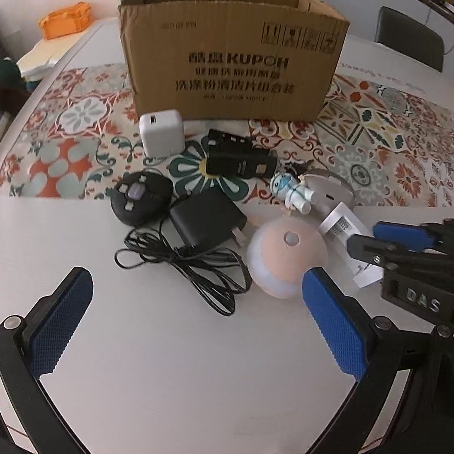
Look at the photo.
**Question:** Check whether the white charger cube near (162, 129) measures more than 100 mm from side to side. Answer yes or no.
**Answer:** no

